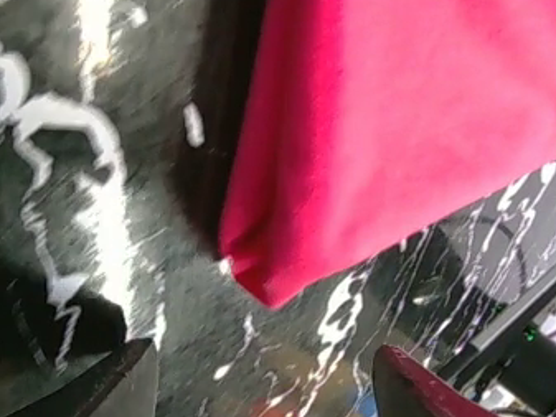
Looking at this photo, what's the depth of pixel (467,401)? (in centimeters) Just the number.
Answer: 10.0
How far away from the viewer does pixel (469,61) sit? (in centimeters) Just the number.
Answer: 16.2
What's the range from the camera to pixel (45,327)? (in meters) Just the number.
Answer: 0.124
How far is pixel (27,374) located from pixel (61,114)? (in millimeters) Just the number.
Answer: 58
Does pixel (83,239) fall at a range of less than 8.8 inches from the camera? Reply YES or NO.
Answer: YES
